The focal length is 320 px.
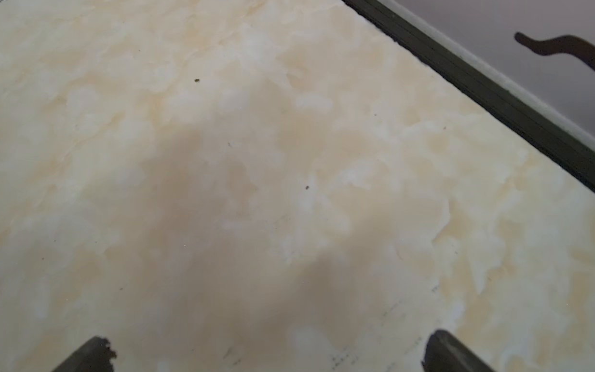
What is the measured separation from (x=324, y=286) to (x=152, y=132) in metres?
0.15

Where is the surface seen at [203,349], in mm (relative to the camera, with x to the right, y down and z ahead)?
(-48, 76, 162)

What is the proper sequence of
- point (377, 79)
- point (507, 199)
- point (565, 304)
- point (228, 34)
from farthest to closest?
point (228, 34) > point (377, 79) > point (507, 199) > point (565, 304)

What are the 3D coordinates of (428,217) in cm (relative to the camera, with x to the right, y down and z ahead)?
(7.0, 1.5, 18.4)

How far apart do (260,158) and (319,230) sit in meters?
0.06

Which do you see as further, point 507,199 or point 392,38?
point 392,38

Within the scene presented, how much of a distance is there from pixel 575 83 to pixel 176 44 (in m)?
0.29

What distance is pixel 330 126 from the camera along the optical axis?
0.694 feet

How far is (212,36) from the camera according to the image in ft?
0.83

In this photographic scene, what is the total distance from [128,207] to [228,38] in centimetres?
14.5

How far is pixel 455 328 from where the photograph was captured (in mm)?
162

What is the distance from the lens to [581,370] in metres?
0.15

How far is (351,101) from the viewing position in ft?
0.72

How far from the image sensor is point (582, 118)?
0.24 m

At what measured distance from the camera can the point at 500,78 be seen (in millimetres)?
265

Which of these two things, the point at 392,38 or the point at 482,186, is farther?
the point at 392,38

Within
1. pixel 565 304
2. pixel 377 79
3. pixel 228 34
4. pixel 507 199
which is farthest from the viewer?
pixel 228 34

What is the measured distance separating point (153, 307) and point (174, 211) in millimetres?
51

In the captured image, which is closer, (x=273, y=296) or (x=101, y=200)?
(x=273, y=296)

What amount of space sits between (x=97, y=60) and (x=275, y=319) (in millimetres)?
239

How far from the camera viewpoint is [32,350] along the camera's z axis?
0.540 feet

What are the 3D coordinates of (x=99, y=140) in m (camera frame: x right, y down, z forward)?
(-0.142, -0.031, 0.217)

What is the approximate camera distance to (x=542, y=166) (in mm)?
193
